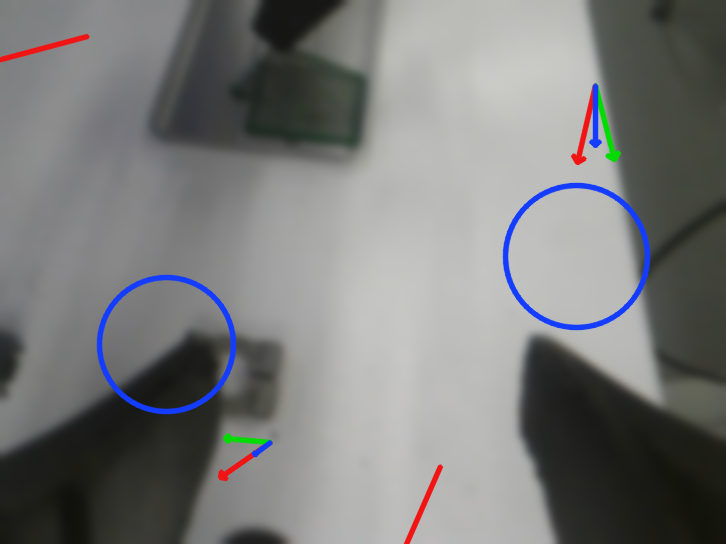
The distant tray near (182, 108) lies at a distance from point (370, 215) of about 15.7 cm.
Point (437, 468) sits 28.7 cm from the camera.
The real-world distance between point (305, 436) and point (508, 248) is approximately 17.0 cm.
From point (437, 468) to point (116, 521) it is 23.6 cm.
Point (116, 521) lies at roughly 7.6 cm from the camera.
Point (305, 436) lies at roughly 29.1 cm from the camera.
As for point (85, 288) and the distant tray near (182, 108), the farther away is the distant tray near (182, 108).
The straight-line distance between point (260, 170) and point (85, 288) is 12.9 cm.
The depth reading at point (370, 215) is 36.3 cm.
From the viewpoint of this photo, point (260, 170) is 37.5 cm away.
